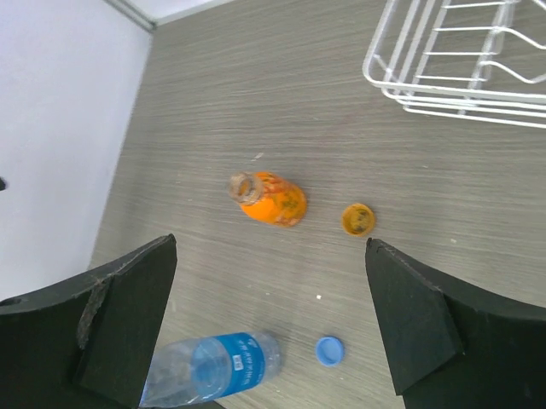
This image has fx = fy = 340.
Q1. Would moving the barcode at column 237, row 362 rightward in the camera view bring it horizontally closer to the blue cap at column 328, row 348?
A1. Yes

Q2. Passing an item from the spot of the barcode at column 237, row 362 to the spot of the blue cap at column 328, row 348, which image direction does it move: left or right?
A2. Right

